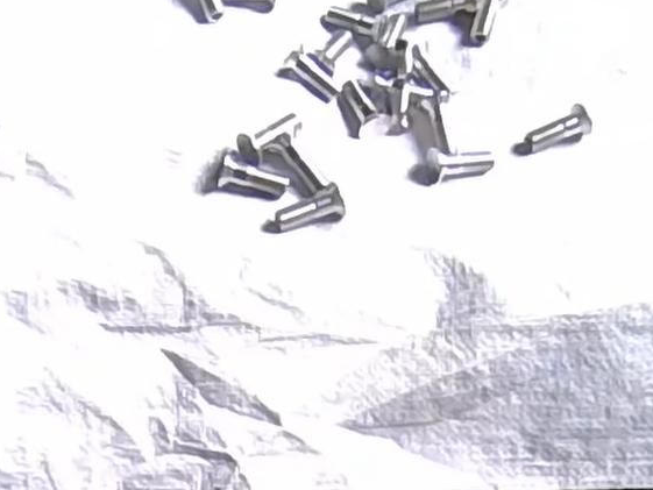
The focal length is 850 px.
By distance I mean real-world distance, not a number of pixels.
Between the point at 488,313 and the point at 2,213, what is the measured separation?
0.240 meters

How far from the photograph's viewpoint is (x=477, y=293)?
41.8 centimetres

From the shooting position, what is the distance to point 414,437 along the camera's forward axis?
0.424 metres

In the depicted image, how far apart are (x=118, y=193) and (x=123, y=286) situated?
0.049 meters

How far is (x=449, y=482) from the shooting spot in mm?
432

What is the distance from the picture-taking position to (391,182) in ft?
1.499

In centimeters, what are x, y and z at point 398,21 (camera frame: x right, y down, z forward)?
(4.2, -13.1, 50.2)

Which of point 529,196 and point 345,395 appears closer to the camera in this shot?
point 345,395

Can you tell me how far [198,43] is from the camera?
47.1 centimetres

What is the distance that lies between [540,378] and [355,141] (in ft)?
0.514

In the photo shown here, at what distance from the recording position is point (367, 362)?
16.24 inches

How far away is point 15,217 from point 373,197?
0.180 metres

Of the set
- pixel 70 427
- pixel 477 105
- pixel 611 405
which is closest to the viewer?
pixel 70 427

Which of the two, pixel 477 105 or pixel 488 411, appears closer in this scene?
pixel 488 411

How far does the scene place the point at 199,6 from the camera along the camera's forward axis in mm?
475

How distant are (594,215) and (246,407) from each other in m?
0.209

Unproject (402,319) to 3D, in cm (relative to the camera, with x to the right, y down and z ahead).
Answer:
(3.7, 3.6, 41.7)

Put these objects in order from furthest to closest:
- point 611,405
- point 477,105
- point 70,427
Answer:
point 477,105
point 611,405
point 70,427

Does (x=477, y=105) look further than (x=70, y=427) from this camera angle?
Yes

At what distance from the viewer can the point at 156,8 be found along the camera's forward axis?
47.7cm

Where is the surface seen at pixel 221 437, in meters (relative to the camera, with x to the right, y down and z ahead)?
(-0.049, 0.090, 0.395)

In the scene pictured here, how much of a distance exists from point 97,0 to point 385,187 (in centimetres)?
19.3

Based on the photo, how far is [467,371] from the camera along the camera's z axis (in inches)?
16.31
